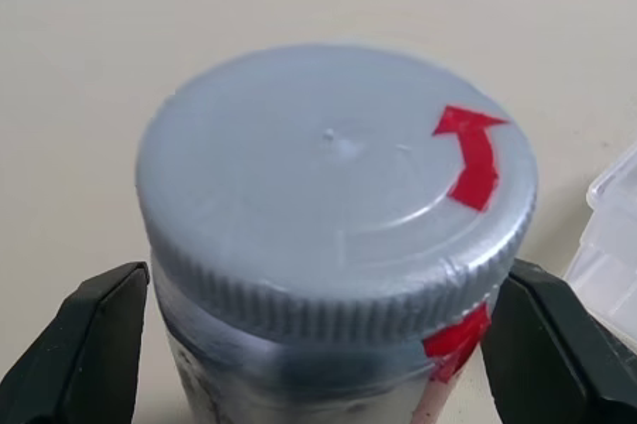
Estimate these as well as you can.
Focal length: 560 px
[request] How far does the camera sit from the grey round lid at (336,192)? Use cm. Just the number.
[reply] 6.1
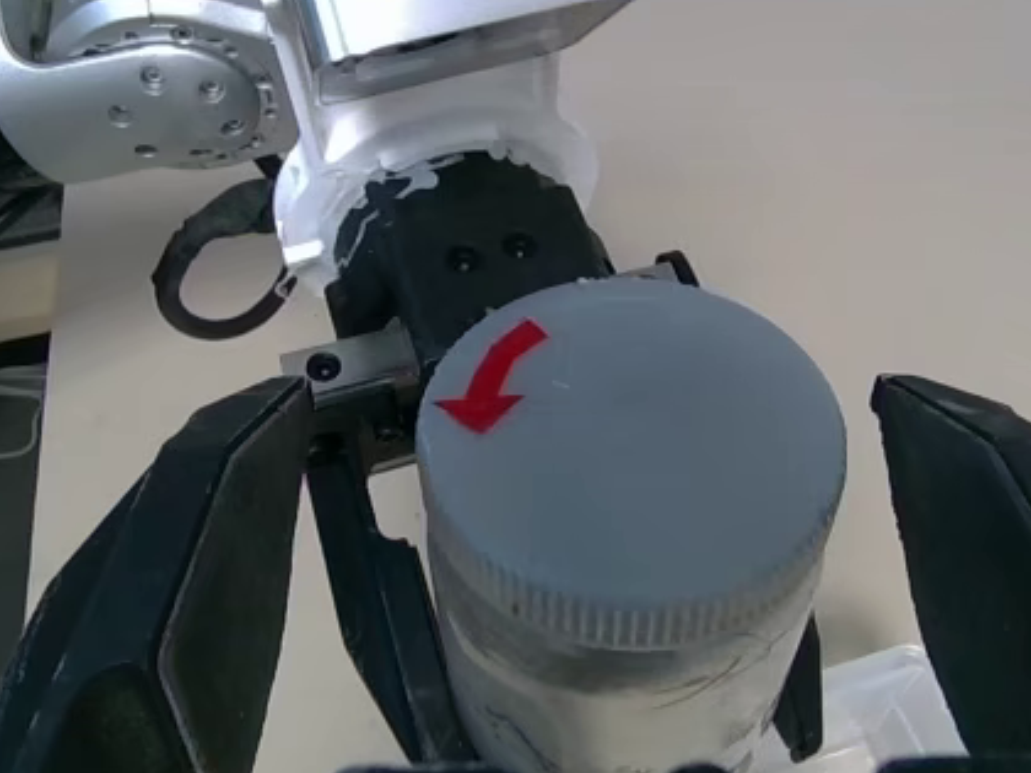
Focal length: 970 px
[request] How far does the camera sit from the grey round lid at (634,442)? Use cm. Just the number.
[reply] 10.9
